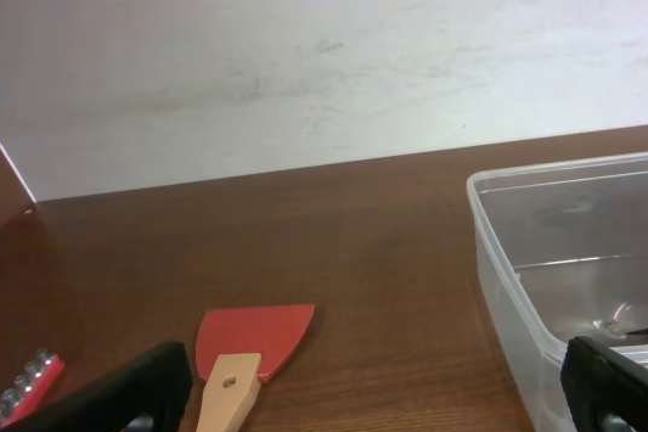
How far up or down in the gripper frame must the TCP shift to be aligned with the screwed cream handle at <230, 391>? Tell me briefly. Moving 15.2 cm down aligns it.
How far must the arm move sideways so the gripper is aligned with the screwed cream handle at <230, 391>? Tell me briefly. Maybe 10.2 cm left.
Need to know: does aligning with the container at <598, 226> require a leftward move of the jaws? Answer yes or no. No.
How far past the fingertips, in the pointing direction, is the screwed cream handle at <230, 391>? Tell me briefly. I'd say 11.9 cm.
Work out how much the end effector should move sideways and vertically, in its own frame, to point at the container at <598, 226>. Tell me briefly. The gripper should go 19.3 cm right and 8.5 cm down.
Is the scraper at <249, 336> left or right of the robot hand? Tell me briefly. The answer is left.
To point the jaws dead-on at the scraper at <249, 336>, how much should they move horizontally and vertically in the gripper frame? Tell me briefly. It's 10.3 cm left and 14.8 cm down.
